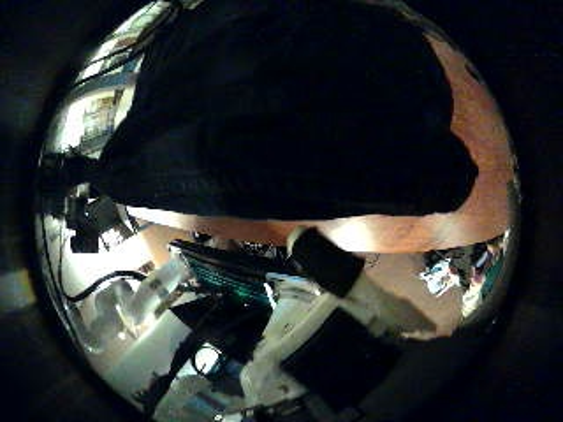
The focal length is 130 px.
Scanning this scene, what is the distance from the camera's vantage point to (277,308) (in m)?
0.23

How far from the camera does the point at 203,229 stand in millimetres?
194

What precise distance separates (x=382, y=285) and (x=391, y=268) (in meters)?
0.24

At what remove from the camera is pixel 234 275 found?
0.31 metres

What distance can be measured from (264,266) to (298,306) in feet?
0.35

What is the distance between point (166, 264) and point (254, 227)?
48.7 centimetres

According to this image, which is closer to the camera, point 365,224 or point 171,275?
point 365,224

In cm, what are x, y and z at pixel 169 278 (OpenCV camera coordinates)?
(-37.2, 24.7, 34.2)

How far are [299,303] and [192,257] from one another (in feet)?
1.20

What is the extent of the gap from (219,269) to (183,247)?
18.1 centimetres

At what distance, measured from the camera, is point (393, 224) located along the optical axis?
0.09 m

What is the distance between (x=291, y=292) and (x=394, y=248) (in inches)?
8.21

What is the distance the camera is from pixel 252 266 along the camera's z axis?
27.8 centimetres

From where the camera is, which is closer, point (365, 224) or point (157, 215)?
point (365, 224)

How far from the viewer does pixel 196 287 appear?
43.8 cm

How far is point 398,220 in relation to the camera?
88mm

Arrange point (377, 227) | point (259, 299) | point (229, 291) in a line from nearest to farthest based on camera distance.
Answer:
point (377, 227)
point (259, 299)
point (229, 291)

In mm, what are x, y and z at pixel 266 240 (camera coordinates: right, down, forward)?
(-12, 37, 149)

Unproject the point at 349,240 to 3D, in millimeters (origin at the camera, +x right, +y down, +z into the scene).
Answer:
(67, 30, 112)

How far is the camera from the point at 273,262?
279 millimetres

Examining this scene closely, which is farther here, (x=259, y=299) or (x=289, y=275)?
(x=259, y=299)

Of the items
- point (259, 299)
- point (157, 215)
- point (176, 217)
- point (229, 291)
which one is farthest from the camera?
point (229, 291)

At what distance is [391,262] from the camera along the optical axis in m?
0.81
